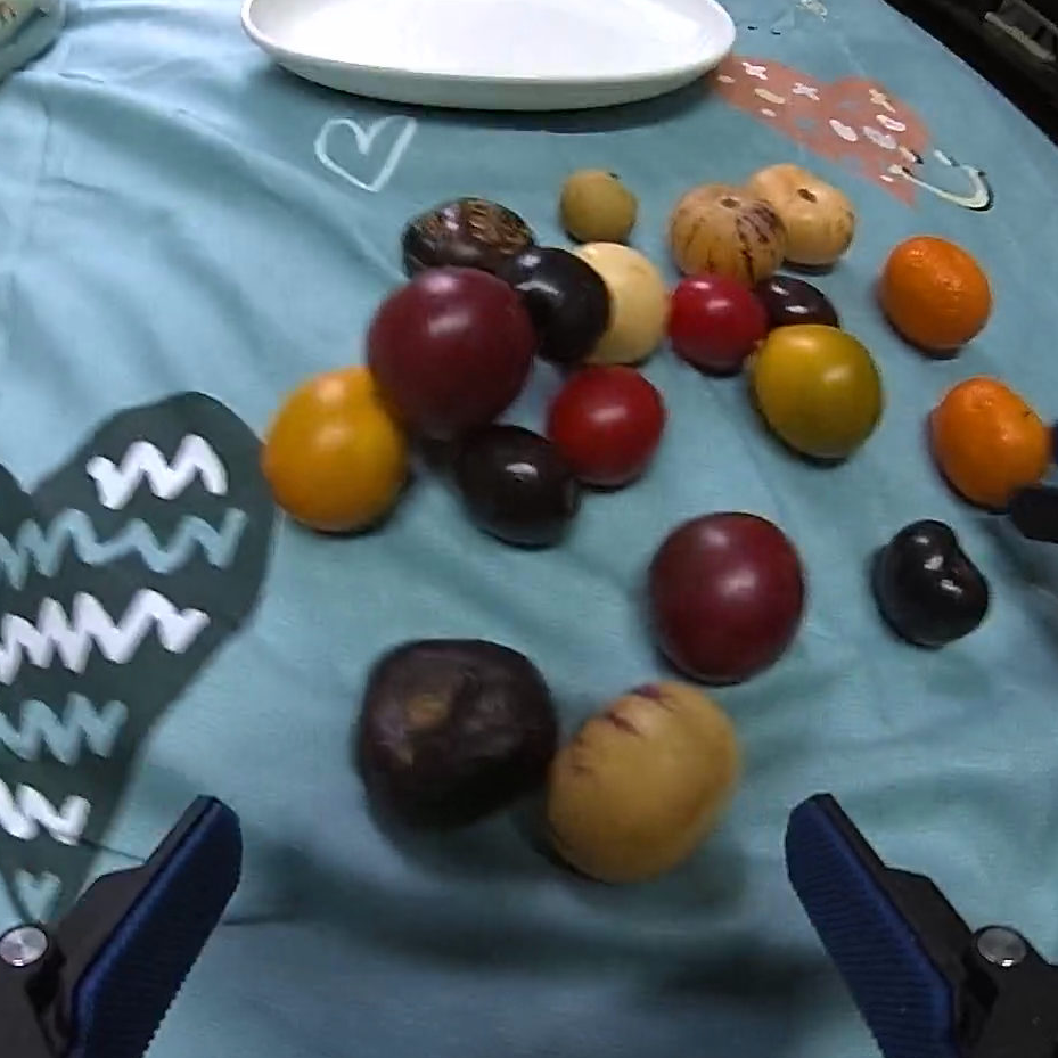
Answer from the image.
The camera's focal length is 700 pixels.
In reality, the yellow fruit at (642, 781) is 44 millimetres wide.
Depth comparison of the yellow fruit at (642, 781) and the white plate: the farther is the white plate.
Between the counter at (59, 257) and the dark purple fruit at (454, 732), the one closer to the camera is the dark purple fruit.
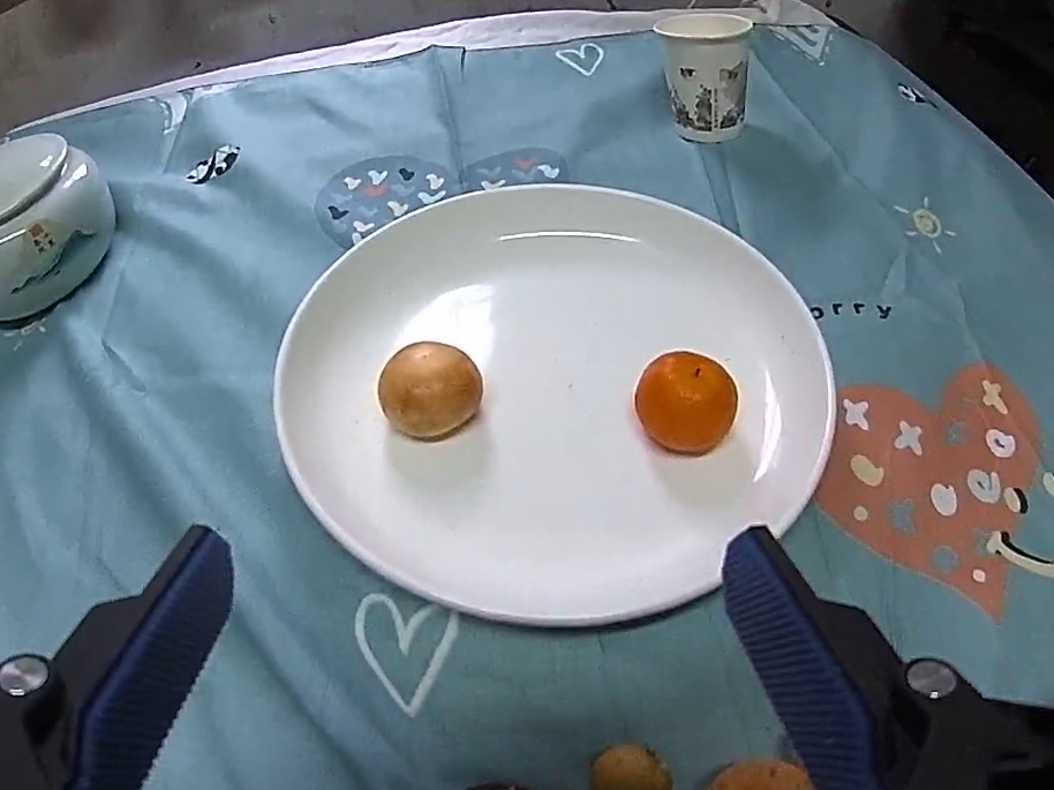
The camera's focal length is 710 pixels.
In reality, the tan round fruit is 45 millimetres wide.
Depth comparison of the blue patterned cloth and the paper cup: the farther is the paper cup.
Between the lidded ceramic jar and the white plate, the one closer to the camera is the white plate.
